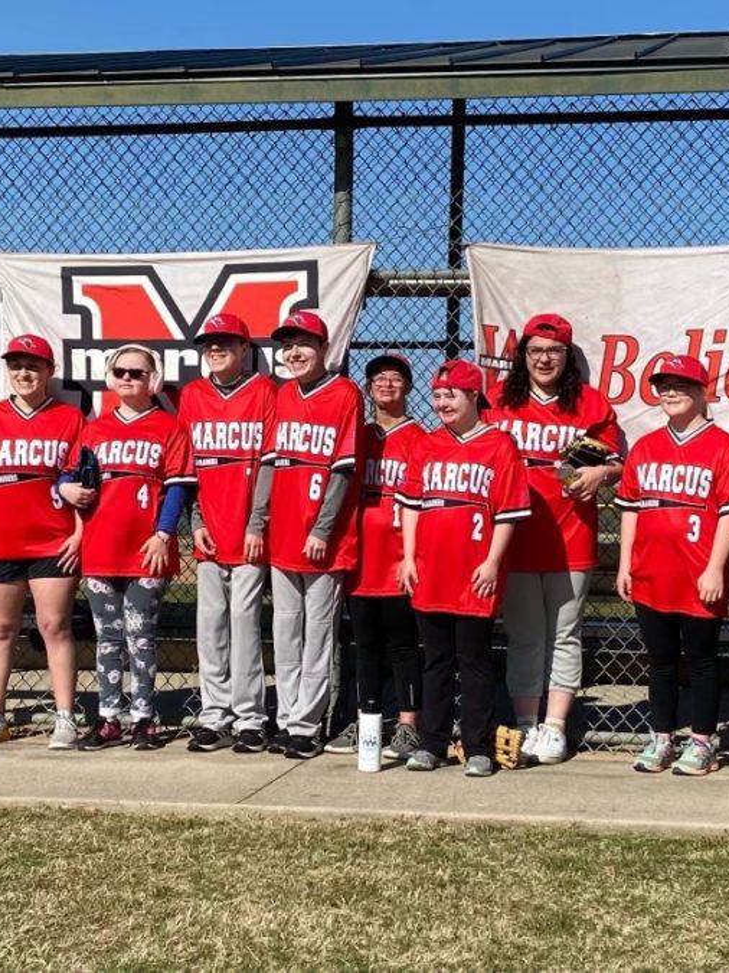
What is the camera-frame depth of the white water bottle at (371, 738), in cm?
479.3
